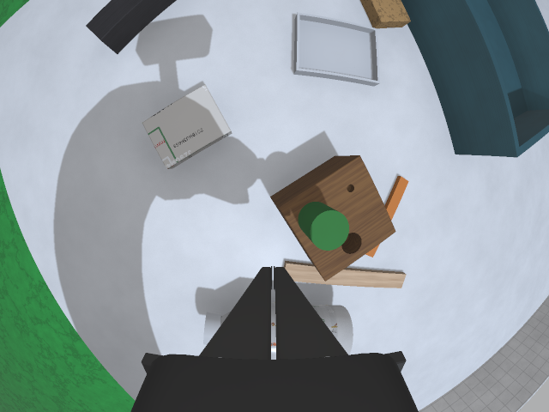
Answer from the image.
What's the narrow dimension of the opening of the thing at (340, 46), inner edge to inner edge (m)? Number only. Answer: 0.055
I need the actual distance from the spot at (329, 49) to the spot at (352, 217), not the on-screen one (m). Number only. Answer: 0.154
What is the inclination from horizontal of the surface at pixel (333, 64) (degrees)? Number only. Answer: 0
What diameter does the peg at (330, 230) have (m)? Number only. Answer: 0.024
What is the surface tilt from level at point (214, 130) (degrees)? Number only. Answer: 0
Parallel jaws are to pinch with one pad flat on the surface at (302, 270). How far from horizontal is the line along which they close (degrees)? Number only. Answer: 90
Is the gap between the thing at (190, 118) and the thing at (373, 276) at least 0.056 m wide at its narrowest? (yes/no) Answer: Yes.
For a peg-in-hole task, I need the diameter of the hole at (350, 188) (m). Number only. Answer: 0.006
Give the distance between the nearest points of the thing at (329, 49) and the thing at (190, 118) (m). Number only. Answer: 0.072
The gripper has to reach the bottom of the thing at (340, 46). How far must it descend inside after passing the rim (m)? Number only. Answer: 0.009
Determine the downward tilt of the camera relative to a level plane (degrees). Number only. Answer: 77
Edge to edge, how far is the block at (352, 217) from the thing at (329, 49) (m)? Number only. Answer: 0.071
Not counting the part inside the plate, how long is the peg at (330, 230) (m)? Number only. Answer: 0.032
